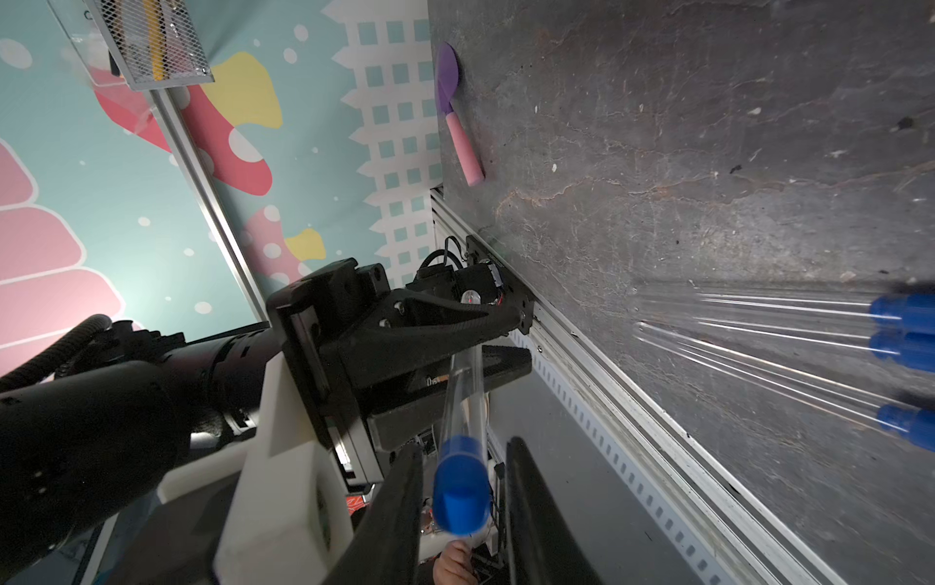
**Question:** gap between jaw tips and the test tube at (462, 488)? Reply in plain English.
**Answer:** The Euclidean distance from the gripper fingertips to the test tube at (462, 488) is 13 mm.

